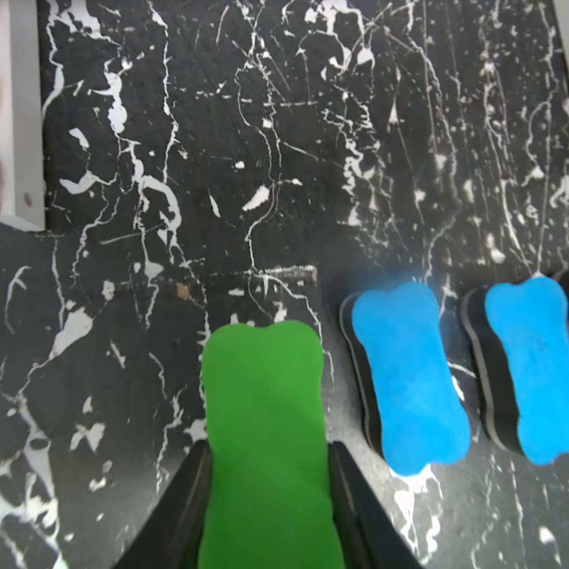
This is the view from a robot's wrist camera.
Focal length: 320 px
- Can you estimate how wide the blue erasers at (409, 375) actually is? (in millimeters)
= 39
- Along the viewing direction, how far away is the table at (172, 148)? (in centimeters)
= 14.9
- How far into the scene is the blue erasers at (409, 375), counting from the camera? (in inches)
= 5.2
